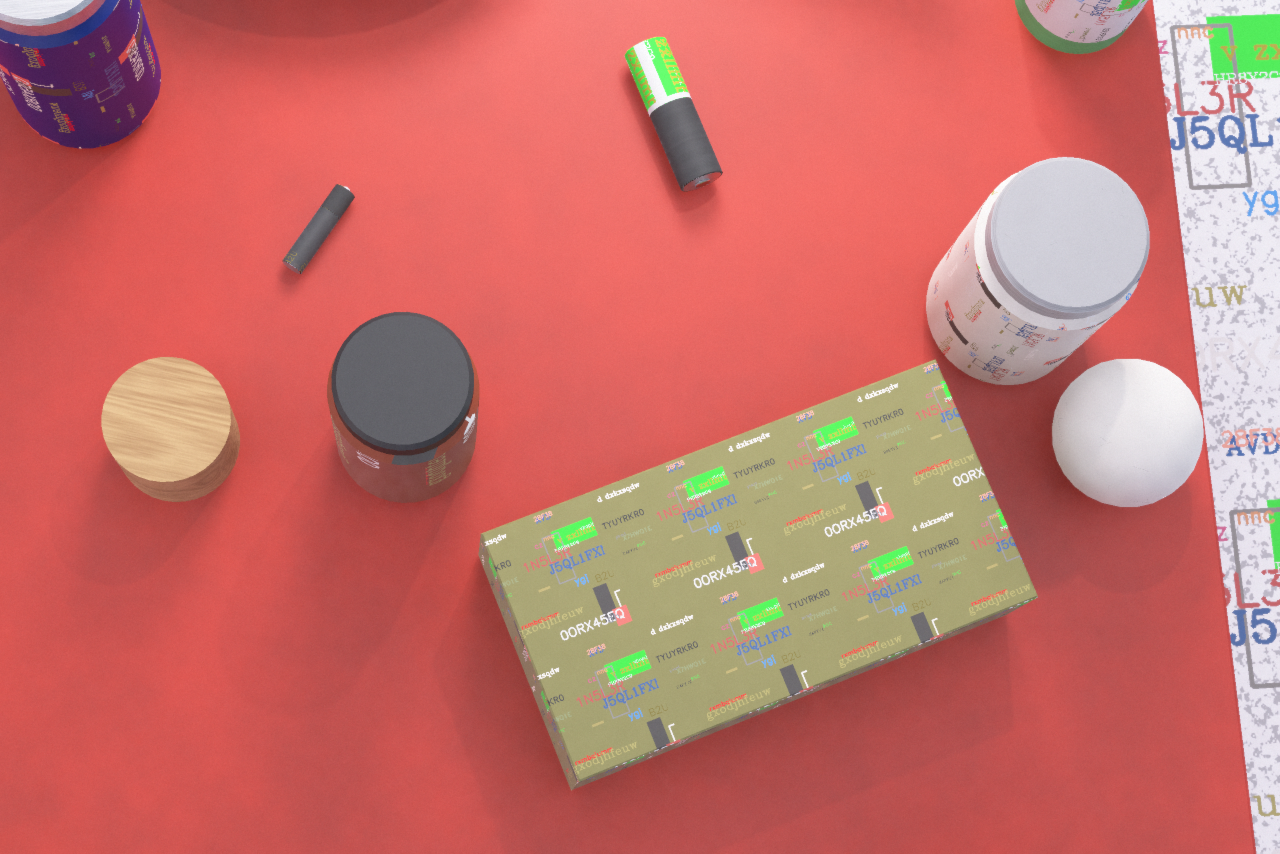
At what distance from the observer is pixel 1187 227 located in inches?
71.46

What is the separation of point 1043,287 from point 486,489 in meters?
0.268

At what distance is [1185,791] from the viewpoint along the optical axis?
108.8 cm

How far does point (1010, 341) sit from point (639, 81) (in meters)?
0.216

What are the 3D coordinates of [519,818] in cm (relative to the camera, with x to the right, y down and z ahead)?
(-5.3, 17.2, 106.2)

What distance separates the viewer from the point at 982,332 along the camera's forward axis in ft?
3.461

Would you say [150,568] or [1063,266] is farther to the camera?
[150,568]

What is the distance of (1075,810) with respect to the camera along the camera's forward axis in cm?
108.2

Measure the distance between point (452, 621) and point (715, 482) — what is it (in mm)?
138

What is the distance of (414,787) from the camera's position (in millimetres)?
1061

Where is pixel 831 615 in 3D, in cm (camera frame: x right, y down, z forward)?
(8.1, 8.0, 103.0)

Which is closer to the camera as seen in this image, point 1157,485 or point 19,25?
point 19,25

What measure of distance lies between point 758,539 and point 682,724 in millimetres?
86

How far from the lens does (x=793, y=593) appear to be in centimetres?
103.0

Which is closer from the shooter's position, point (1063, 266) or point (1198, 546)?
point (1063, 266)

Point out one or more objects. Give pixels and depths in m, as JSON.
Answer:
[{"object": "box", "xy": [753, 572], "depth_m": 1.031}, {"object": "jar", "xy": [1038, 270], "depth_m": 0.997}]

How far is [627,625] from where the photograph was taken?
1.022m

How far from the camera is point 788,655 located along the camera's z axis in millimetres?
1025
